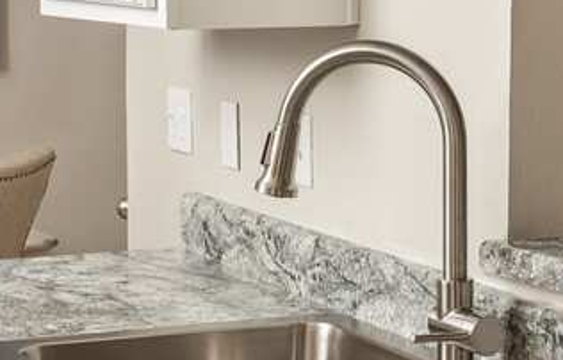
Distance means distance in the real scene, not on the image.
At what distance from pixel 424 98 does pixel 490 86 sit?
190 mm

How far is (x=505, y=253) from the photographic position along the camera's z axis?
2046 mm

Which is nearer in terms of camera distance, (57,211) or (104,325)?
(104,325)

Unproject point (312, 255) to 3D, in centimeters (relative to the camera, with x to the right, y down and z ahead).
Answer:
(5, 11, 256)

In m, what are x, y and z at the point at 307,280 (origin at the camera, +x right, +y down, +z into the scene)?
(0.04, 0.15, 2.58)

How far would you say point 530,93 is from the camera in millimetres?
2100

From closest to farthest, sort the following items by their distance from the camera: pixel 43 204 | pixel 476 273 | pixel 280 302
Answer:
pixel 476 273, pixel 280 302, pixel 43 204

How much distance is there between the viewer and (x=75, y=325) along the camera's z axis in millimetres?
2370

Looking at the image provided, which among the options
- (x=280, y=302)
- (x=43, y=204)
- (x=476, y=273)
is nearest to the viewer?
(x=476, y=273)

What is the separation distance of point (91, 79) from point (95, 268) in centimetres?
217

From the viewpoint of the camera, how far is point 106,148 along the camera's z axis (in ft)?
16.3

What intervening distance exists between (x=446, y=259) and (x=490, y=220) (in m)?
0.17

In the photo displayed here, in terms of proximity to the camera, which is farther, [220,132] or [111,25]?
[111,25]

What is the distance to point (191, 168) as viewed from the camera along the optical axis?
10.1ft

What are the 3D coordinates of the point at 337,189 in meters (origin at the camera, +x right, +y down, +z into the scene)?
(0.08, 0.01, 2.58)

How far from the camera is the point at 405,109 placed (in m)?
2.37

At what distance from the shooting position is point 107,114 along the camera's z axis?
496 centimetres

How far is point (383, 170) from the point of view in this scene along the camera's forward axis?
8.00 ft

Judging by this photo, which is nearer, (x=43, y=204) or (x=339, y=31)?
(x=339, y=31)

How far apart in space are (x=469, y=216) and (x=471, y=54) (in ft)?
0.68

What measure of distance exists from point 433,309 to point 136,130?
4.42 ft

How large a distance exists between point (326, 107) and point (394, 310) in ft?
1.31

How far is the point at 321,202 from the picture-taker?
263 centimetres
